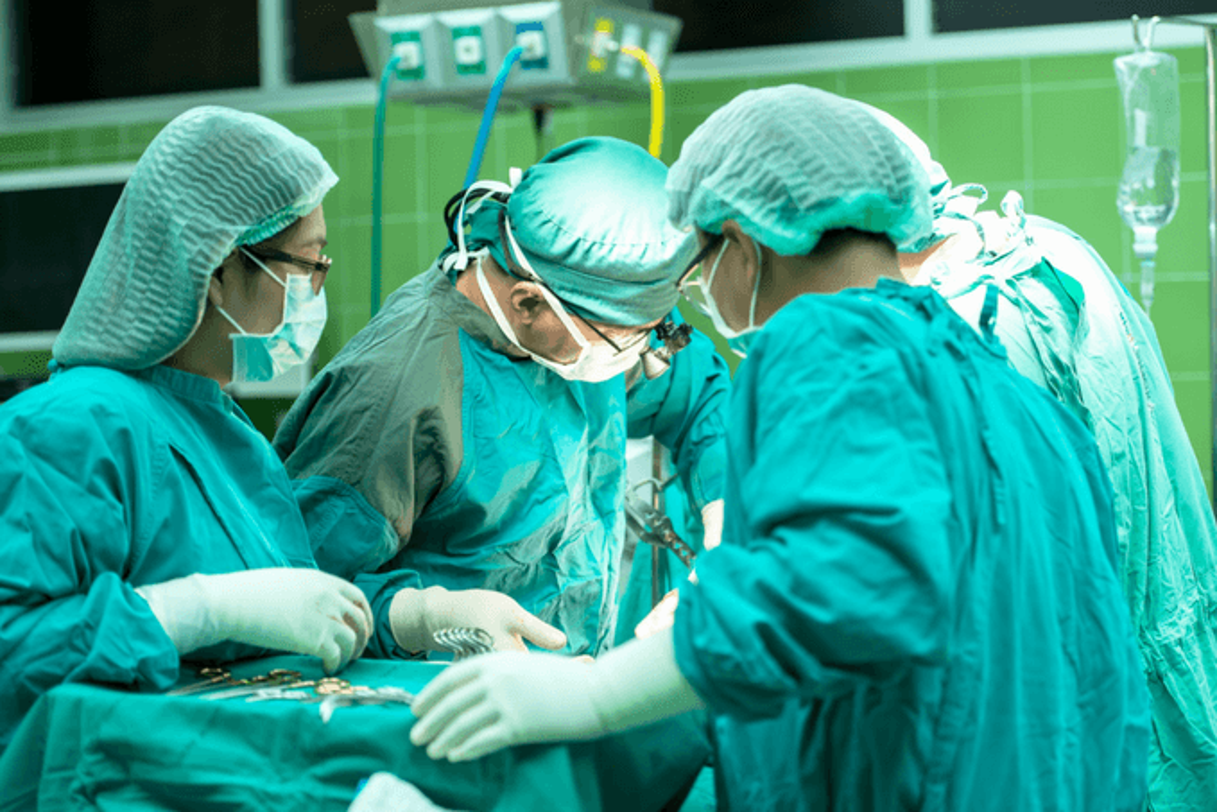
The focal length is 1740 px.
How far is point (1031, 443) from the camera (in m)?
1.669
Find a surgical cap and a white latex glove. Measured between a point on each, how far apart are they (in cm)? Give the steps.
Surgical cap: at (187, 230), depth ≈ 190.5 cm
White latex glove: at (547, 699), depth ≈ 159.6 cm
Gap across the image ≈ 61.3 cm
Depth gap = 190.5 - 159.6 = 30.9 cm
Straight-line distance = √(gap across the image² + depth gap²) = √(61.3² + 30.9²) = 68.6 cm
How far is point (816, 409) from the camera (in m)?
1.523
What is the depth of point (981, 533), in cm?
157.9
